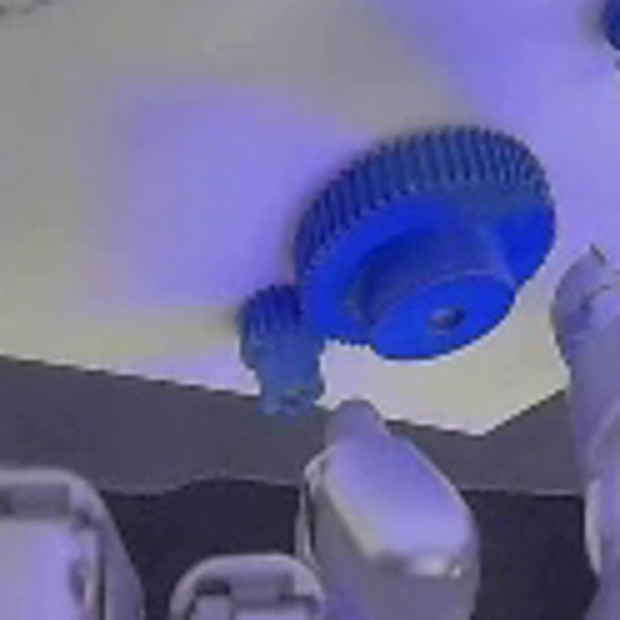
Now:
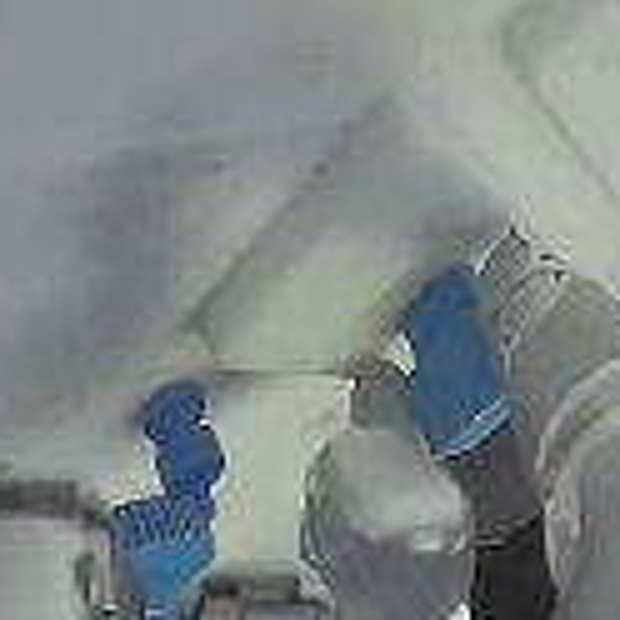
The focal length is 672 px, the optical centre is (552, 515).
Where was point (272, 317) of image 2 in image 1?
out of view
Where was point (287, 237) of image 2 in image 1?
out of view
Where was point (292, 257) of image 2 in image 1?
out of view
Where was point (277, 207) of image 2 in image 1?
out of view
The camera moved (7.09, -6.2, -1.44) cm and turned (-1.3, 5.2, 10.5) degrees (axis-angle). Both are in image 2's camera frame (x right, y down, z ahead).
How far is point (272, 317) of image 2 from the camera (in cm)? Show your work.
Same point in image 1: out of view, so can't triangulate
Depth ≈ 10.9 cm
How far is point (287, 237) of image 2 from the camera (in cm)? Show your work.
Same point in image 1: out of view, so can't triangulate
Depth ≈ 10.1 cm
